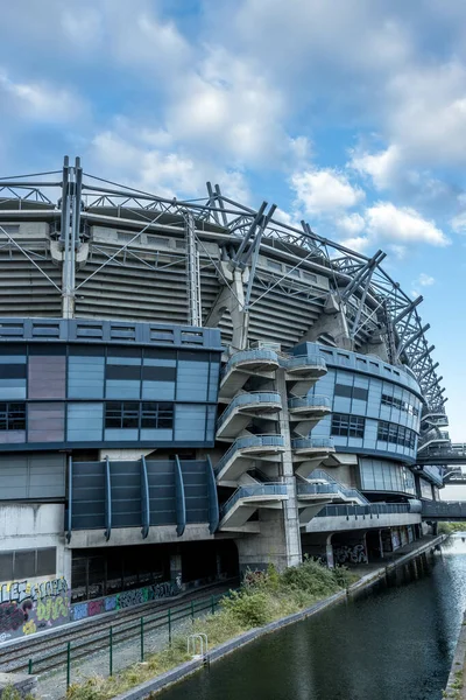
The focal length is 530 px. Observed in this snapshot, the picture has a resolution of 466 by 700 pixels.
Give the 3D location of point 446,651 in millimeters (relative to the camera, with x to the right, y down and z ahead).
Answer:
(8514, 11993, 21297)

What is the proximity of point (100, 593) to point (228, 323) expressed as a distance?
27962 millimetres

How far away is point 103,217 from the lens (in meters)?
45.7

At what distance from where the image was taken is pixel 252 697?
1695 centimetres

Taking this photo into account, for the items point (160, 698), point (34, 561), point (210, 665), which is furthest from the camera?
point (34, 561)

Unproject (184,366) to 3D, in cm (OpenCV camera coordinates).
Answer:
(-364, 127, 4028)

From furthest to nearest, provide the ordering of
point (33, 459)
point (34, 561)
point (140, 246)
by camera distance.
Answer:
point (140, 246), point (33, 459), point (34, 561)

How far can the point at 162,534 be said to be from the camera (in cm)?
3788

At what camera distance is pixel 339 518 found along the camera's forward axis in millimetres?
44906

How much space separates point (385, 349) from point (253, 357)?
36506 millimetres

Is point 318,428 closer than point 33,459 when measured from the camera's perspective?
No

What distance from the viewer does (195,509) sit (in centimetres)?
3875

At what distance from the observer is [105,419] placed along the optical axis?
3903cm

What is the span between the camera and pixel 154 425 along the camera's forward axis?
1583 inches

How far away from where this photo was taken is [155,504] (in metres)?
38.0

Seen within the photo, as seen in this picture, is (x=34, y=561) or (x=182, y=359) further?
(x=182, y=359)

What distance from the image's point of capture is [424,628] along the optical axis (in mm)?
25766

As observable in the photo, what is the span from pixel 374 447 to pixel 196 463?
926 inches

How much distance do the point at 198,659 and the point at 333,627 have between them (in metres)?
9.15

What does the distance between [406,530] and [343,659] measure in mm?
62575

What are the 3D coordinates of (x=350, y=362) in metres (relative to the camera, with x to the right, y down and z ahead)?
(11.07, 1.16, 50.56)

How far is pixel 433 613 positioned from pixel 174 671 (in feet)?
56.3

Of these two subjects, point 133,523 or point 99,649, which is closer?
point 99,649
